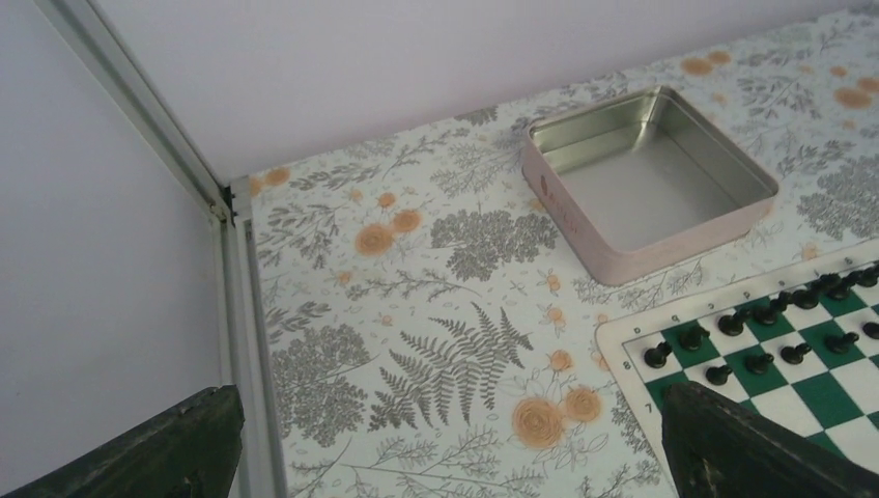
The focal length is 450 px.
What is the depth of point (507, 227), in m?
0.47
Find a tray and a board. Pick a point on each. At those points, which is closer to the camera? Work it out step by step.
Tray: at (648, 186), depth ≈ 49.2 cm
Board: at (816, 396), depth ≈ 35.6 cm
Compare the depths: 35.6 < 49.2
Answer: board
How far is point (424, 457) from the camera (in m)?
0.35
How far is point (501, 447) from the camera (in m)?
0.35
